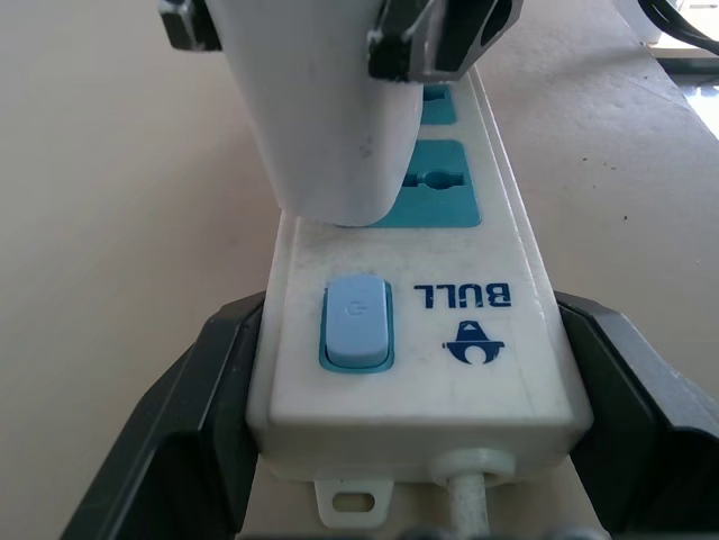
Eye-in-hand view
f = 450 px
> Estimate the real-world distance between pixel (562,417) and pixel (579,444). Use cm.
1.0 centimeters
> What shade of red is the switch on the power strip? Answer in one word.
Blue
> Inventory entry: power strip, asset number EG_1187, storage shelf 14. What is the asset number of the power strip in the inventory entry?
EG_1187
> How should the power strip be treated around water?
Keep it dry.
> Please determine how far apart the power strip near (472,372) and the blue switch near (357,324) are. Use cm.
2.1 centimeters
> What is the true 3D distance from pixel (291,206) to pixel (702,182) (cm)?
14.7 centimeters
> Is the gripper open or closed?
The gripper is open, with its jaws on either side of the power strip.
